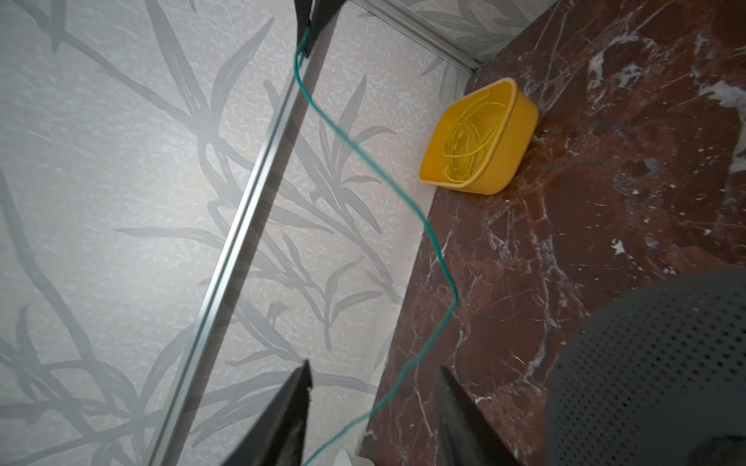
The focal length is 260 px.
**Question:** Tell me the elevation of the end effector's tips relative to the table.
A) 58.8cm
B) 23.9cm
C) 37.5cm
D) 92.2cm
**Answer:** B)

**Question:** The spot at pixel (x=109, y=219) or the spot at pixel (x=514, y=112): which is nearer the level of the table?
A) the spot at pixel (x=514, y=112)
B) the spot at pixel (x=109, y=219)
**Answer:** A)

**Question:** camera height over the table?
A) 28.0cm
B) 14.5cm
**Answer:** A)

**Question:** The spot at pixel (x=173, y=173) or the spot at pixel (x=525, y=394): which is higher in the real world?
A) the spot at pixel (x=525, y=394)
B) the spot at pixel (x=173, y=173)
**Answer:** B)

